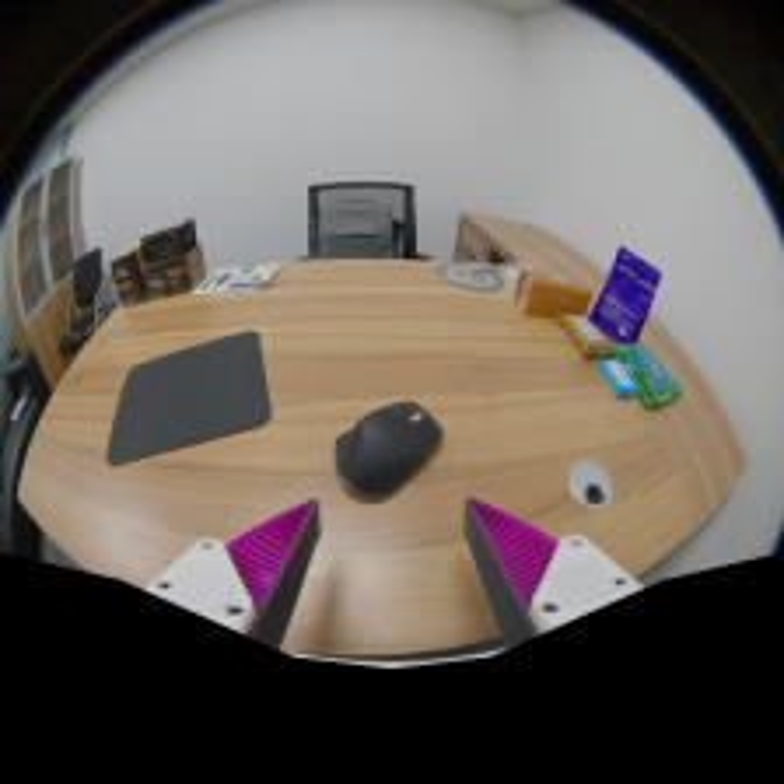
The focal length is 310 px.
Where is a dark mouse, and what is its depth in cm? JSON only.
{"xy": [386, 446], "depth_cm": 26.7}
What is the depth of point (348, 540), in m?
0.24
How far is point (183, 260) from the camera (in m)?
0.52
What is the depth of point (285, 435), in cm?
31.8
